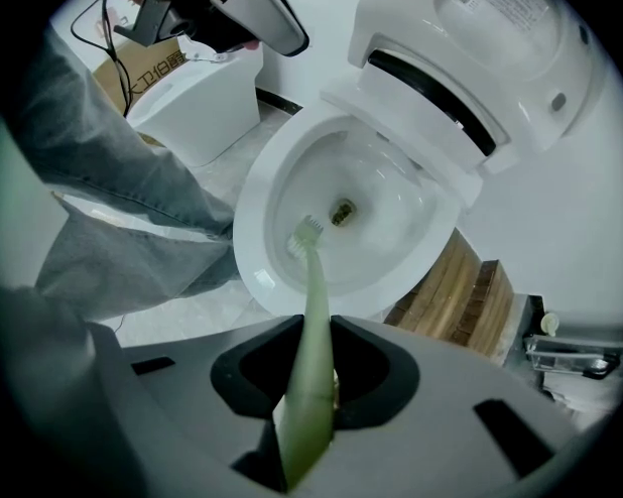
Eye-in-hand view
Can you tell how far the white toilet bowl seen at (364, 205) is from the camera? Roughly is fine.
45 cm
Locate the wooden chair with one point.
not found
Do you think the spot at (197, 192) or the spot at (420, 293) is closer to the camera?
the spot at (197, 192)
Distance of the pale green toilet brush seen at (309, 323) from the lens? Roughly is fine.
11 cm
